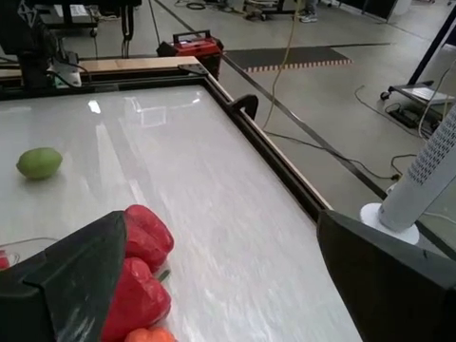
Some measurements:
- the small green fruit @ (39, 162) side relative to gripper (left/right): left
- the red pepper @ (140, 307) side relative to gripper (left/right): left
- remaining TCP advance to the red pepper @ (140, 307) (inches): 4.9
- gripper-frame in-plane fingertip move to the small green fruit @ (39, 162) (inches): 9.4 to the left / 3.6 down
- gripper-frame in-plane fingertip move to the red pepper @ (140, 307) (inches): 2.3 to the left / 6.2 down
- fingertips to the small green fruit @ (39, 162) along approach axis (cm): 33.9
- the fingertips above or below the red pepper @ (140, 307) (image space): above
